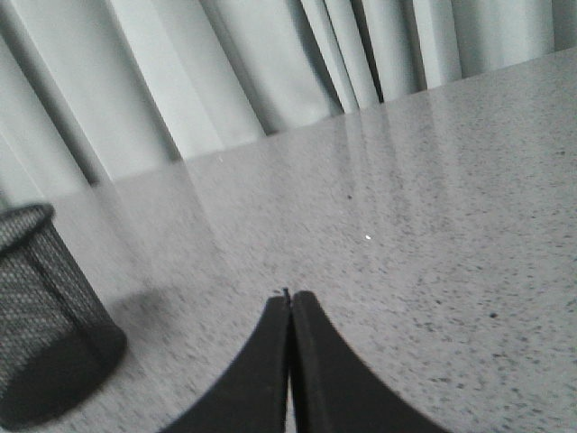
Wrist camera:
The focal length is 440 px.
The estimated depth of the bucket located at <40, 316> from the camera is 23.4 centimeters.
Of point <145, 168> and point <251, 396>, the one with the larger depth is point <145, 168>.
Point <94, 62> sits 60.2 centimeters from the camera.
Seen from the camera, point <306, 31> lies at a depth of 59.6 centimeters.
